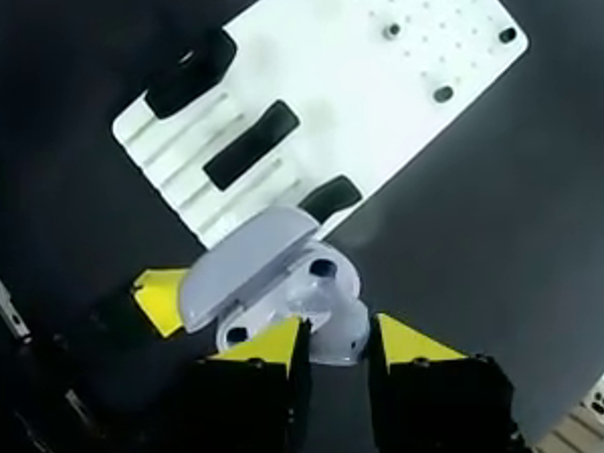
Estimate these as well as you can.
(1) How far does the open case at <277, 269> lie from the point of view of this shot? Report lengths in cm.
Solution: 11.9
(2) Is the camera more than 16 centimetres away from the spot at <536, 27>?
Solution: yes
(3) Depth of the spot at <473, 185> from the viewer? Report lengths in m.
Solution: 0.312
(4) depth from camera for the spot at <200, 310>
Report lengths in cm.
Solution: 11.3
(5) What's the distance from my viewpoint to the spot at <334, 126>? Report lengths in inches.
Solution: 11.4
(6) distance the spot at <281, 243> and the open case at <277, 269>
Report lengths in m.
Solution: 0.009
